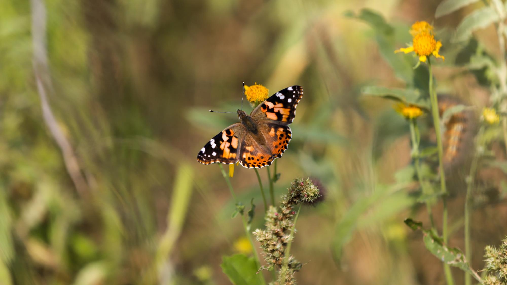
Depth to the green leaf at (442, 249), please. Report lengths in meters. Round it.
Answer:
roughly 0.25 meters
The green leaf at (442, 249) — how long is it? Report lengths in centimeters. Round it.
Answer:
roughly 5 centimeters
